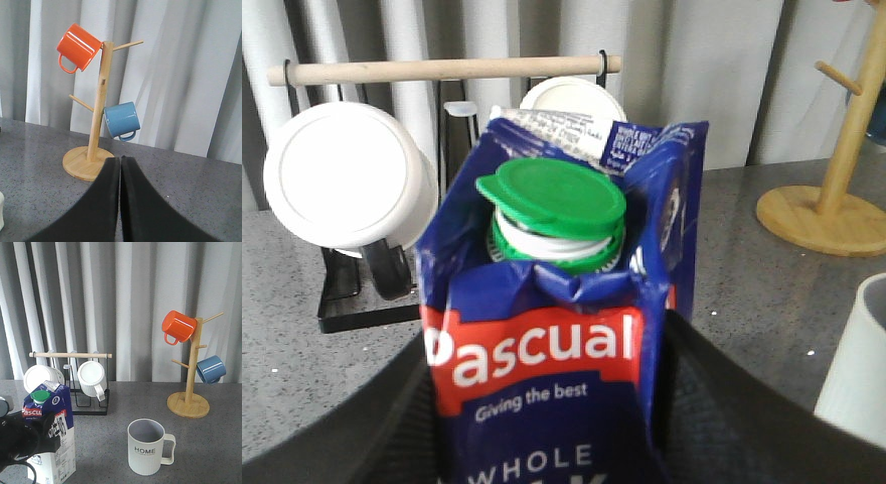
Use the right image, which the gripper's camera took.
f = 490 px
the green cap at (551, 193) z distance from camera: 96 millimeters
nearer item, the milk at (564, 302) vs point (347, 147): the milk at (564, 302)
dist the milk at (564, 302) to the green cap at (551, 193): 21 millimeters
